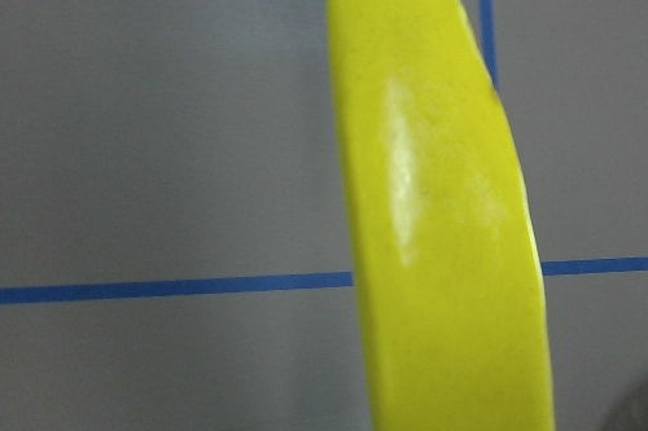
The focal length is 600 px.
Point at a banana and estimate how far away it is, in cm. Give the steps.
Pixel: (449, 281)
Opposite edges: (349, 210), (524, 190)
Size in pixels = √((524 - 349)² + (210 - 190)²) = 176 px
Actual size ≈ 3.9 cm
Distance from the camera = focal length · actual size / size in pixels = 600 · 3.9 / 176 = 13.3 cm
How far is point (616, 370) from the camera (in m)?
0.45
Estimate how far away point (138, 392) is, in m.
0.38
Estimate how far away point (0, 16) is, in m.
0.39
